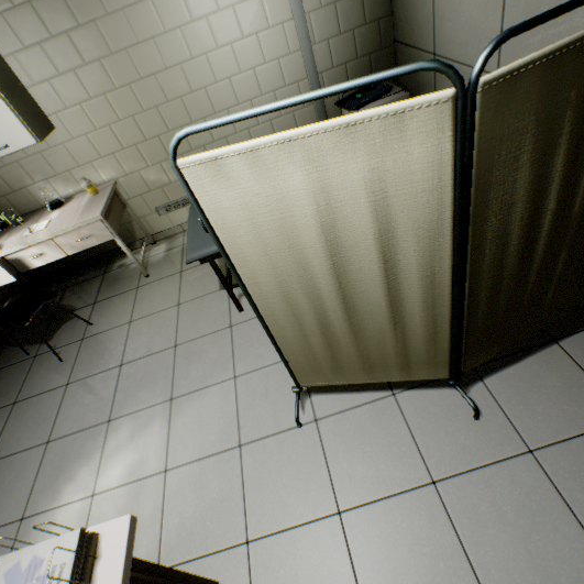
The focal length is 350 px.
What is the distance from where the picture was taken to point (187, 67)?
10.4 feet

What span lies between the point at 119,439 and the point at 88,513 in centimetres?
44

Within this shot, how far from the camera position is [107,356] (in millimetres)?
3152

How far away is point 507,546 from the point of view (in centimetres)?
158

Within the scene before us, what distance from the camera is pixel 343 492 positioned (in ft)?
6.24

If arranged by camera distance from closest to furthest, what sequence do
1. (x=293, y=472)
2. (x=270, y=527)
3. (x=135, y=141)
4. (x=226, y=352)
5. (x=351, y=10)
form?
1. (x=270, y=527)
2. (x=293, y=472)
3. (x=226, y=352)
4. (x=351, y=10)
5. (x=135, y=141)

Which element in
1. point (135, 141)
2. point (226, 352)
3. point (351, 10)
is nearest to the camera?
point (226, 352)

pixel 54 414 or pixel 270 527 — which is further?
pixel 54 414

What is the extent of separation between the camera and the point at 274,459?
83.6 inches

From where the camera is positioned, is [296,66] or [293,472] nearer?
[293,472]

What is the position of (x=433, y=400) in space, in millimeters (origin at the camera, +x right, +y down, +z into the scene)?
(825, 628, 2075)

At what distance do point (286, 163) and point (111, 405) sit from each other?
8.20 feet

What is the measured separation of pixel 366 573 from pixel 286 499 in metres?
0.50

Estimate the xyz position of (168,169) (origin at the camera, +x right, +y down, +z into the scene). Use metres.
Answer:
(-1.33, -1.33, 3.76)

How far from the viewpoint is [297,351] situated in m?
1.93

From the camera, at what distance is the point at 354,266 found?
142cm

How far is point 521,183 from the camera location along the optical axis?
1193 millimetres

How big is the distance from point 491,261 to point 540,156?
0.42 meters

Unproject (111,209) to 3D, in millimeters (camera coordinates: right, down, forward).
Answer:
(-1822, -841, 3527)

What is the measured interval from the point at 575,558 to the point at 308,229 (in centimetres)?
174

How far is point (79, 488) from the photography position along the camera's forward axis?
2.37 m

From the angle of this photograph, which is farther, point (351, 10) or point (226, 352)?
point (351, 10)

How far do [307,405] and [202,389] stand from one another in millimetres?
814
